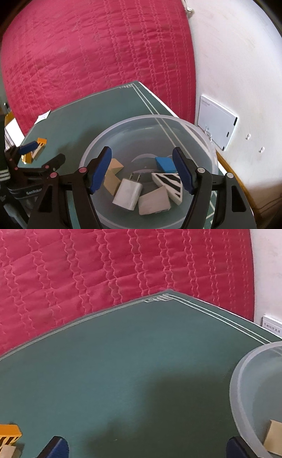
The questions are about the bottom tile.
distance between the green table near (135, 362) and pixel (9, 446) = 22.3 centimetres
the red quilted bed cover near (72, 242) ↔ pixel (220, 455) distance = 62.2 centimetres
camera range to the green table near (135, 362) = 30.4 centimetres
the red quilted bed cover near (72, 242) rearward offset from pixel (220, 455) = 36.8 centimetres
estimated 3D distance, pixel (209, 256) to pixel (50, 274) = 57.7 centimetres
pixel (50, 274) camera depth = 52.4 centimetres
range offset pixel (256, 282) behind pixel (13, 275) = 35.4 centimetres
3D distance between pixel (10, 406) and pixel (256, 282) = 107.2 centimetres
